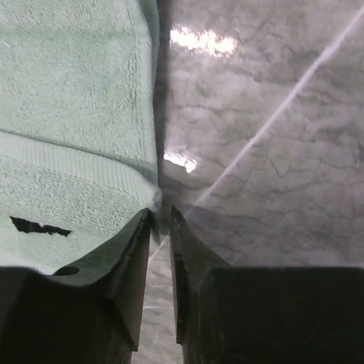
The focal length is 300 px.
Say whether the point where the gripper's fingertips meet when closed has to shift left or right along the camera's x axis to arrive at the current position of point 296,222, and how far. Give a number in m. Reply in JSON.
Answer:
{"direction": "right", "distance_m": 0.064}

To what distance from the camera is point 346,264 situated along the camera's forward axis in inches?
5.37

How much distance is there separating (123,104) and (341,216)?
0.110 m

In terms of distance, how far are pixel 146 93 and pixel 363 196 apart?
0.335 ft

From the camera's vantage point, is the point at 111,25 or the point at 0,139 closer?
the point at 111,25

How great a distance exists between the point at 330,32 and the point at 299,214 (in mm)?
75

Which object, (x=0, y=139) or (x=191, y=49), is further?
(x=0, y=139)

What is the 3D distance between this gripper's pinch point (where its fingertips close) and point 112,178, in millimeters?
32

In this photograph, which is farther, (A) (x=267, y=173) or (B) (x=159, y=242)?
(B) (x=159, y=242)

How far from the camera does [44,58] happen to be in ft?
0.476

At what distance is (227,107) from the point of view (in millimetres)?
134

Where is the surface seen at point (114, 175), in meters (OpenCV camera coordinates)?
(-0.035, -0.003, 0.154)

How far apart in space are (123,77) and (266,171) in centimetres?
7.8

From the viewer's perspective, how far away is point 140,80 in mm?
132

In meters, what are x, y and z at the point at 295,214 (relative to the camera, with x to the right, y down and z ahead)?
(0.051, 0.015, 0.137)

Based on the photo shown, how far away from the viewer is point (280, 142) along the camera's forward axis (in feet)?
0.429

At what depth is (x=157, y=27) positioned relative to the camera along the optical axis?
130 mm

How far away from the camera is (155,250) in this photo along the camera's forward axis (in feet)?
0.552

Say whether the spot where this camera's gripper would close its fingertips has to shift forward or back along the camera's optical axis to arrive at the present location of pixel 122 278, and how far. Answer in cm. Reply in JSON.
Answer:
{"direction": "back", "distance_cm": 7.7}

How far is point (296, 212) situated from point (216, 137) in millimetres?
50

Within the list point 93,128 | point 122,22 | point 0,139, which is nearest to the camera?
point 122,22

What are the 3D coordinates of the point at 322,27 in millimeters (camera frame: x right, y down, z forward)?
(53, -59, 114)

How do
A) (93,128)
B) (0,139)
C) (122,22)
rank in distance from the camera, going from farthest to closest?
(0,139) > (93,128) > (122,22)

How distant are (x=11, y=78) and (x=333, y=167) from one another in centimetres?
16.6

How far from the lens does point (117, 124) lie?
0.144 metres

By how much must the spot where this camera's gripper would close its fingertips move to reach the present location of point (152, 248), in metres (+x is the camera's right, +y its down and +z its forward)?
(-0.005, 0.020, 0.019)

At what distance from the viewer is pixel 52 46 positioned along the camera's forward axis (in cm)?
14.2
